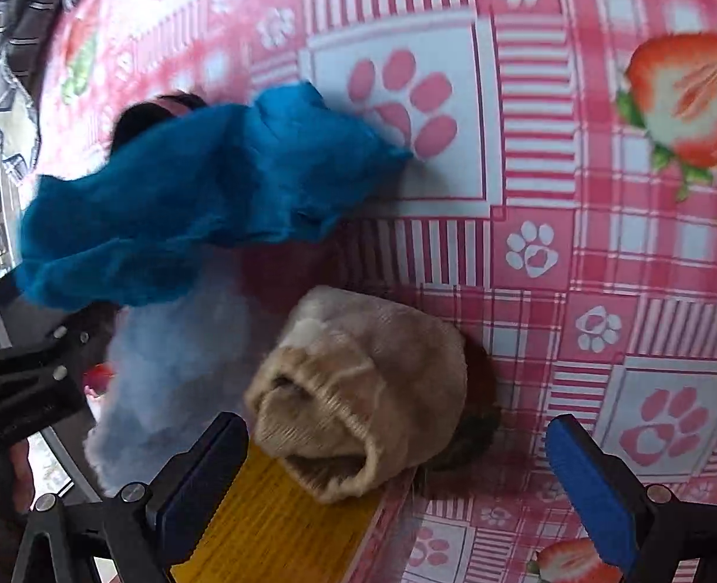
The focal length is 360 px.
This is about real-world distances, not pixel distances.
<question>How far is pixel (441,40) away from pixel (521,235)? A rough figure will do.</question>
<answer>3 in</answer>
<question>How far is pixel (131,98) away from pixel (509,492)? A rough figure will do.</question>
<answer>12 in</answer>
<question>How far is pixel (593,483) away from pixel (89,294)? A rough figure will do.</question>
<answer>6 in</answer>
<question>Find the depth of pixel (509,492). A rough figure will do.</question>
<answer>6 in</answer>
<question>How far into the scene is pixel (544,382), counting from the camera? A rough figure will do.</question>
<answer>5 in</answer>
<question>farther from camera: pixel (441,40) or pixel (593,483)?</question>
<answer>pixel (441,40)</answer>
